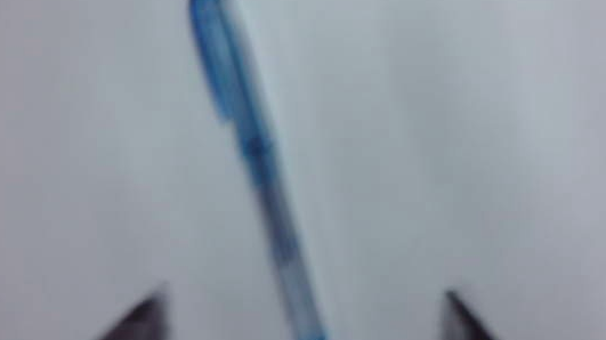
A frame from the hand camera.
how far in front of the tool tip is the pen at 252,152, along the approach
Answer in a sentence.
In the pointing direction, the distance still to close between the jaws and the pen at 252,152 is 3.3 in.

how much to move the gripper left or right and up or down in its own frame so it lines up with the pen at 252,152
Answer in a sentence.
In the gripper frame, pointing the fingers straight at the pen at 252,152 calls for a shift of 1.0 in to the left and 1.2 in down.

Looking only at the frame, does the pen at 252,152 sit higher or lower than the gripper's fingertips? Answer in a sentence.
In the frame, the pen at 252,152 appears higher than the gripper's fingertips.

